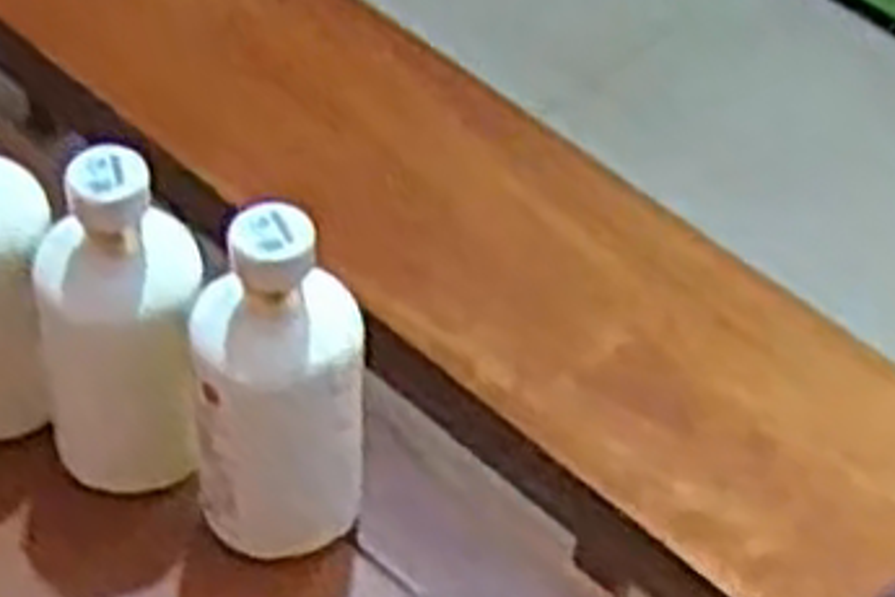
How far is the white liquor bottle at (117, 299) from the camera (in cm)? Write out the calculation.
Opposite edges: (117, 145), (117, 496)
True span ≈ 17.1 cm
Span in the image = 496 − 145 = 351 px
Focal length ≈ 1860 px
Distance from the camera = focal length × true span / span in the image = 1860 × 17.1 / 351 = 90.6 cm
